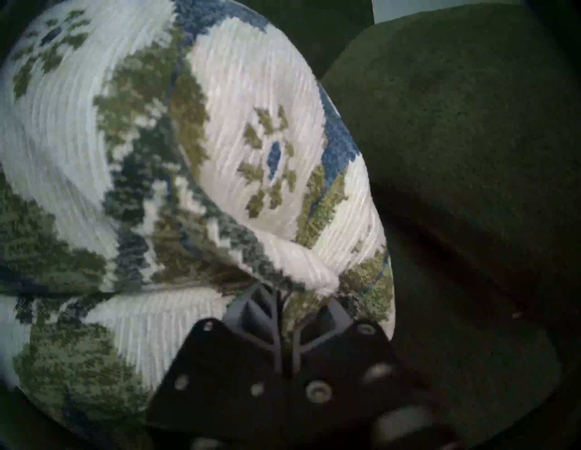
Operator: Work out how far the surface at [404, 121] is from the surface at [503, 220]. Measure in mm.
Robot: 97
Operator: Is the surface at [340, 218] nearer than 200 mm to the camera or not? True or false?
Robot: True
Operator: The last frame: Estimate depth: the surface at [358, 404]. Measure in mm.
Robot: 46
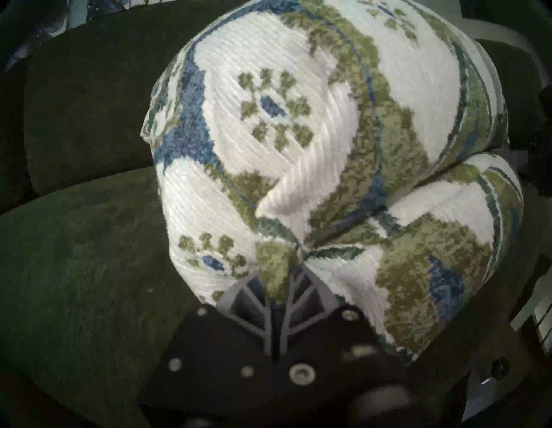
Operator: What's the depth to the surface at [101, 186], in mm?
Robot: 334
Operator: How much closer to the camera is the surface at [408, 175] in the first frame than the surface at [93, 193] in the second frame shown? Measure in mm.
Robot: 154
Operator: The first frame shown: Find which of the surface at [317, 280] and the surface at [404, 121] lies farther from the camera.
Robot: surface at [404, 121]
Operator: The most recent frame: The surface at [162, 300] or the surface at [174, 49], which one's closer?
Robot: surface at [162, 300]
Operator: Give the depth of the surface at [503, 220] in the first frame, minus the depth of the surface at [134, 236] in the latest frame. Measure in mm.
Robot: -105
